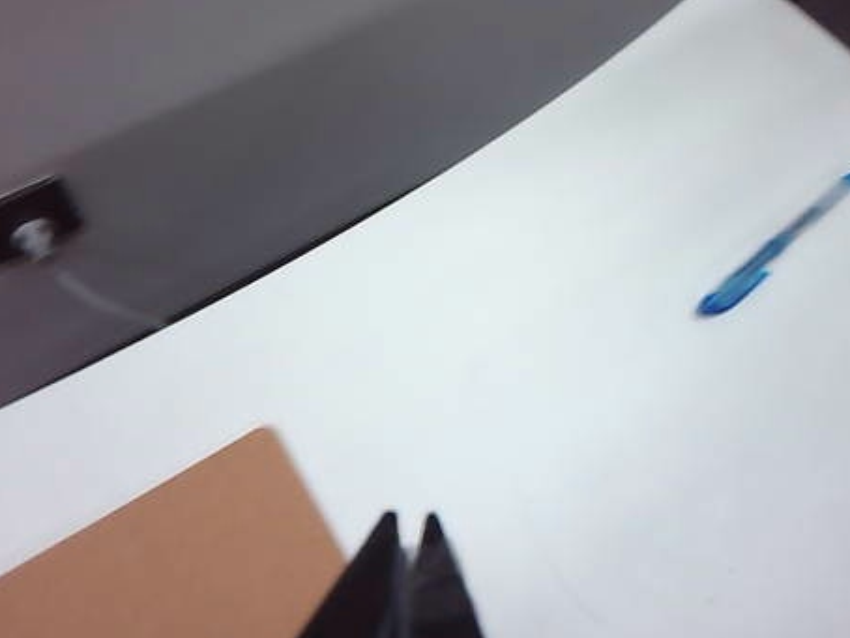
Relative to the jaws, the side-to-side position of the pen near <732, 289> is 142 mm right.
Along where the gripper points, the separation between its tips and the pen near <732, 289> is 330 mm.
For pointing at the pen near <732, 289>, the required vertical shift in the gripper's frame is down.
